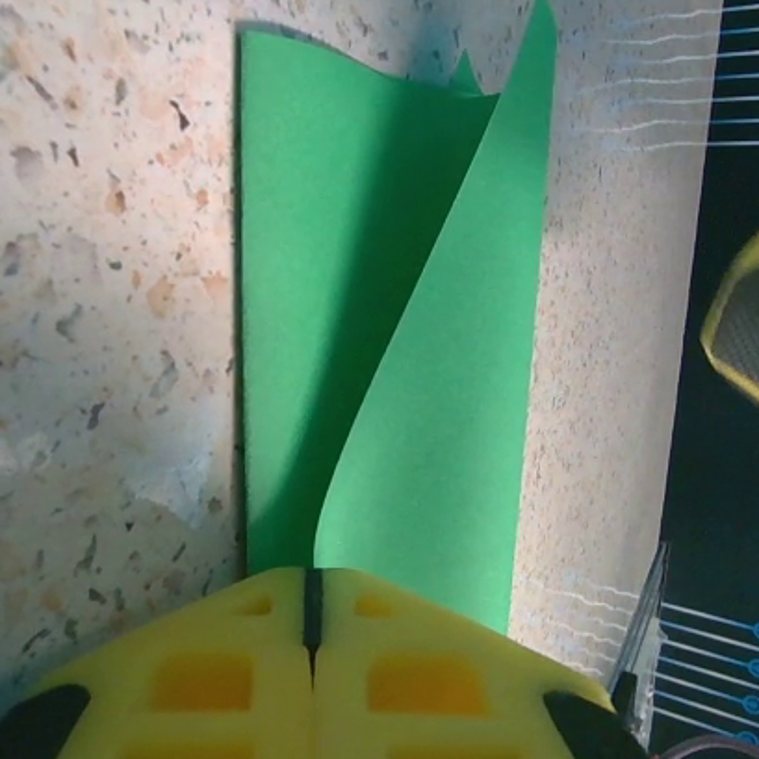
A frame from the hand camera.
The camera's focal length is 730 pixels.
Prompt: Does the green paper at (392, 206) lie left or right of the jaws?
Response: Right

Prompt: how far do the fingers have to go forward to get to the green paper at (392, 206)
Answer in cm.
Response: Around 3.8 cm

